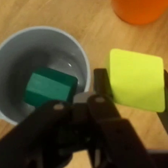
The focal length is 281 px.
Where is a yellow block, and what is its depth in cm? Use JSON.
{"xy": [137, 80], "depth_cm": 15.5}
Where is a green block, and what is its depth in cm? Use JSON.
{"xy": [51, 86], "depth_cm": 24.4}
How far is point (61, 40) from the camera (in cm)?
25.5
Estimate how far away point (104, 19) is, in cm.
30.4
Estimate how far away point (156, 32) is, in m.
0.29
